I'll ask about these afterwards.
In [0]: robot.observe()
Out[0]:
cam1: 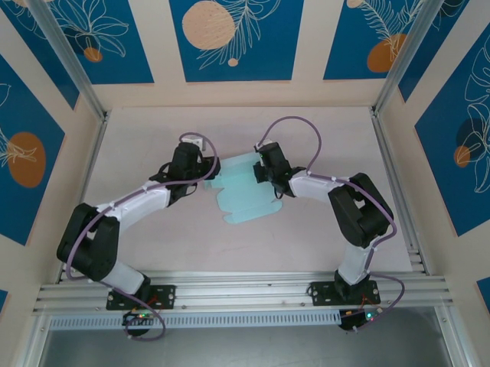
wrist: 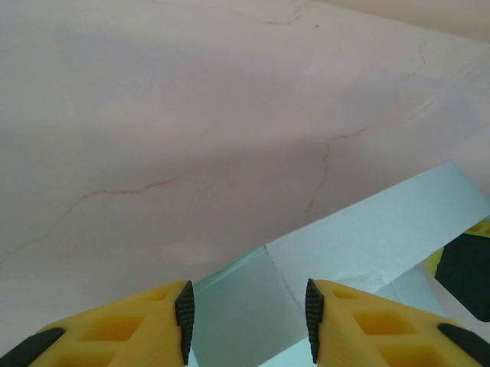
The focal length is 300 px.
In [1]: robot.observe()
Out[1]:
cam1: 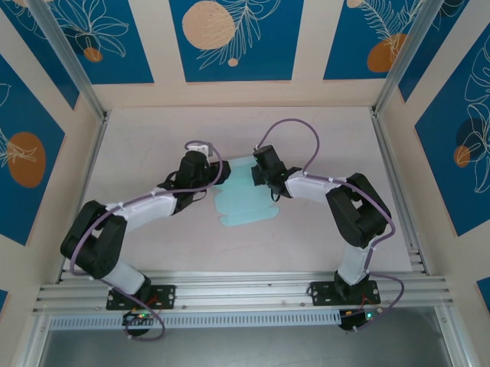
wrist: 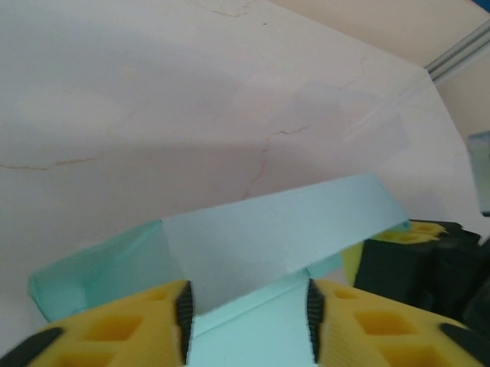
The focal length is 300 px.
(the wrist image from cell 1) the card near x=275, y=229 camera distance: 13.5 centimeters.
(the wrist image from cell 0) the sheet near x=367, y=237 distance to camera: 14.7 centimeters.
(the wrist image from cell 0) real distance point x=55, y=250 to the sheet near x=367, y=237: 19.1 centimeters.
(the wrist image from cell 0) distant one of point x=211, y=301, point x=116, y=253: Point x=116, y=253.
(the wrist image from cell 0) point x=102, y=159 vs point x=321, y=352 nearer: Point x=321, y=352.
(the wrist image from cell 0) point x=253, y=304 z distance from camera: 11.9 centimeters.
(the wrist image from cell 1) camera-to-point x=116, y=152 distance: 22.4 centimeters.
